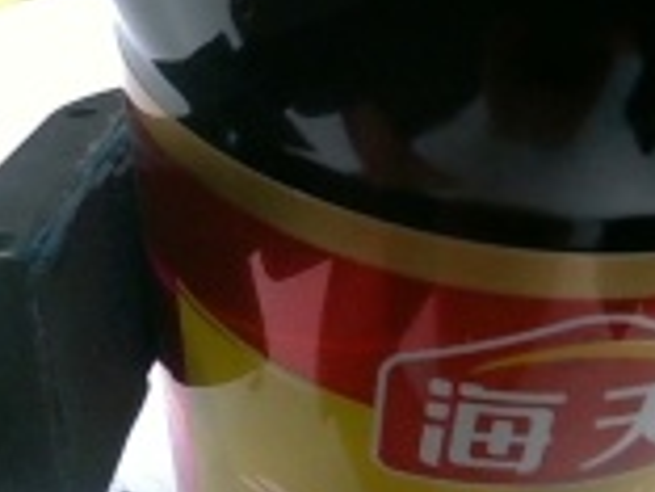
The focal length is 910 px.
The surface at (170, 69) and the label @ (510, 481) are 4.3 cm apart.
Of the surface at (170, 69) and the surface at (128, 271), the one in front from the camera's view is the surface at (170, 69).
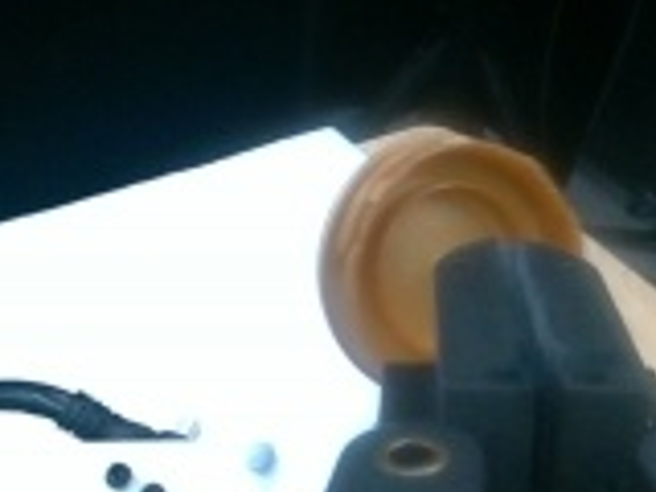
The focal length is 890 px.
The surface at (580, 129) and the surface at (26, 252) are 118.2 cm apart.
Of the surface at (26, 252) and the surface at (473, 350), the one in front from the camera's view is the surface at (473, 350).
